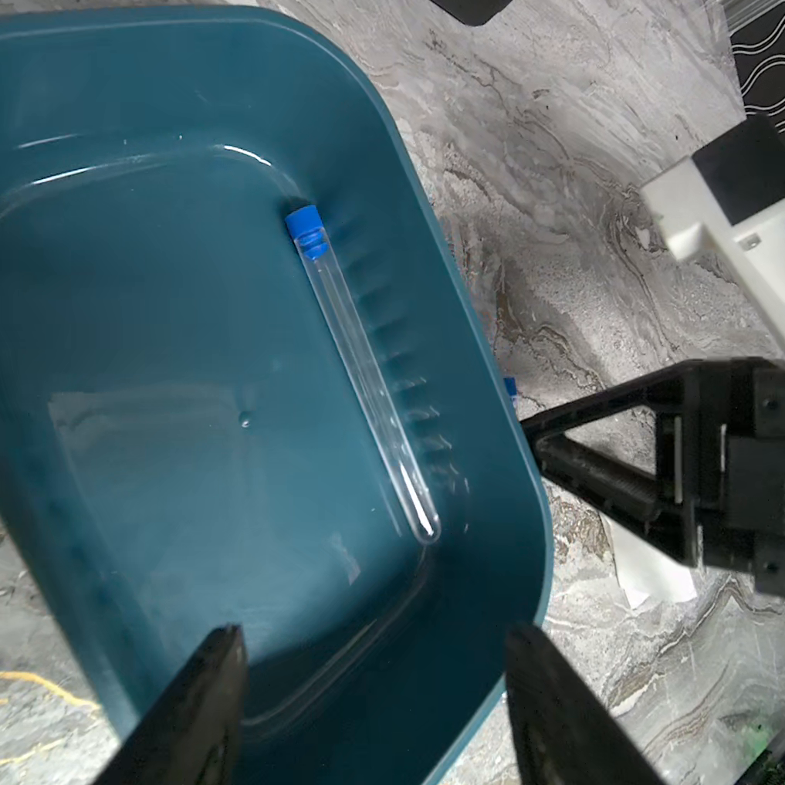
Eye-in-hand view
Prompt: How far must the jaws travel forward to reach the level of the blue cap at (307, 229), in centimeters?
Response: Looks like 17.7 cm.

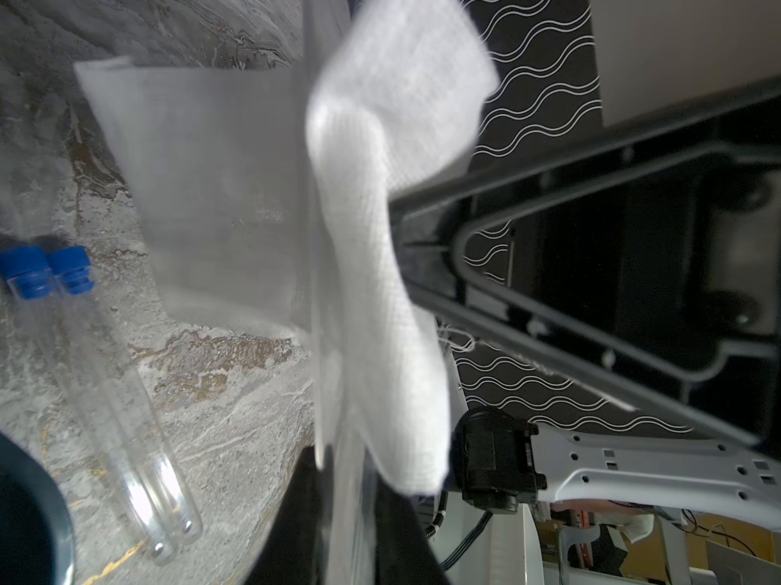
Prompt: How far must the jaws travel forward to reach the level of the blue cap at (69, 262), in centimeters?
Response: Looks like 8.0 cm.

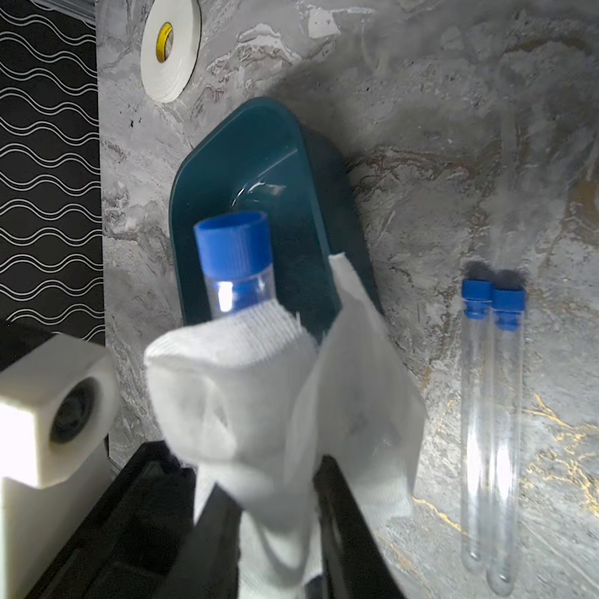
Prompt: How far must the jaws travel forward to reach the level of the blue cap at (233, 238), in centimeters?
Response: Looks like 3.1 cm.

